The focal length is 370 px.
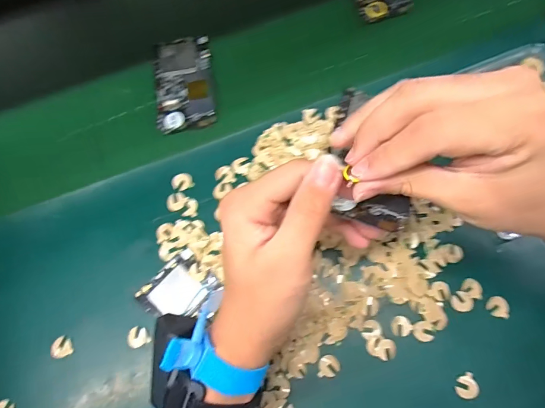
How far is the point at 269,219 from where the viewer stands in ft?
0.761

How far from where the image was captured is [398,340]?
0.322 metres

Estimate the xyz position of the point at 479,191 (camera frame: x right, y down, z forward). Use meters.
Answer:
(0.113, -0.007, 0.198)

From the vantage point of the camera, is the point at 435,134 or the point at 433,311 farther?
the point at 433,311

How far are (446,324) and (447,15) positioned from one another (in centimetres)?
36.8

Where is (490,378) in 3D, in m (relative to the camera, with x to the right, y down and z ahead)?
(0.188, 0.150, 0.308)

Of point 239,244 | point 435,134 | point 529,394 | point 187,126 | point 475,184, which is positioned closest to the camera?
point 435,134

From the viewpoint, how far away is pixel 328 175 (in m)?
0.214

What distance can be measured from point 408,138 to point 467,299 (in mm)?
215

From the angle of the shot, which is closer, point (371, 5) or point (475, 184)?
point (475, 184)

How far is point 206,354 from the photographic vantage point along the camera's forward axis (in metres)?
0.241

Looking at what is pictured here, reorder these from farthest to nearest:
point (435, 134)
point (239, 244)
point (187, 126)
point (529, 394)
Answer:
point (187, 126) → point (529, 394) → point (239, 244) → point (435, 134)

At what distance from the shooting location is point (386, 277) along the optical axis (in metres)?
0.338

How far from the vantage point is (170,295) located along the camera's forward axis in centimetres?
34.3

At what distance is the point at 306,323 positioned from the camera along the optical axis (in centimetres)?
33.2

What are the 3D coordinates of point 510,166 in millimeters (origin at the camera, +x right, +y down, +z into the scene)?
(118, -18, 180)

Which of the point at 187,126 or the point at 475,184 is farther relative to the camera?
the point at 187,126

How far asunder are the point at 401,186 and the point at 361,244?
0.226 feet

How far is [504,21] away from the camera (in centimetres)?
41.8

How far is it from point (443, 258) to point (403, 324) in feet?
0.241

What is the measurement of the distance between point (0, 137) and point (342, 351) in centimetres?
41.1

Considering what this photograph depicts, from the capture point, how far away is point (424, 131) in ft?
0.587

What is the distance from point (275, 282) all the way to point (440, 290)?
7.50 inches
